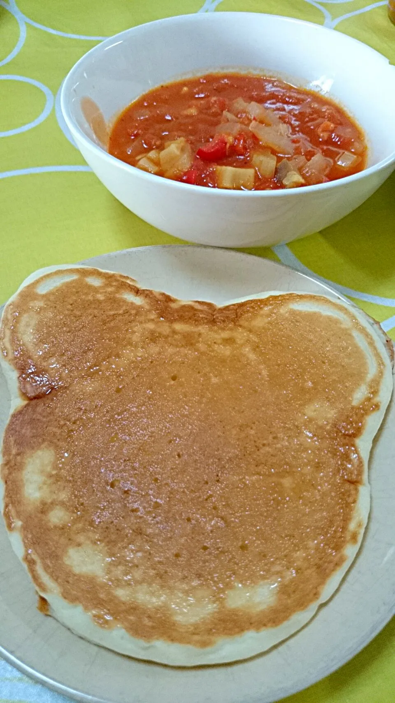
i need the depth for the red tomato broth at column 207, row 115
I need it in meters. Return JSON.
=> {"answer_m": 0.352}
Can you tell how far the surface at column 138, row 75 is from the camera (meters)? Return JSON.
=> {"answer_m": 0.363}
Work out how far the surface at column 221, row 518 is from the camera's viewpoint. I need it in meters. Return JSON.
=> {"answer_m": 0.260}
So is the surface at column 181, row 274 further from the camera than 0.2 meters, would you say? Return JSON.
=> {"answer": true}
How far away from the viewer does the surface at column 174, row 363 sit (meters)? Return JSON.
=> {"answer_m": 0.287}
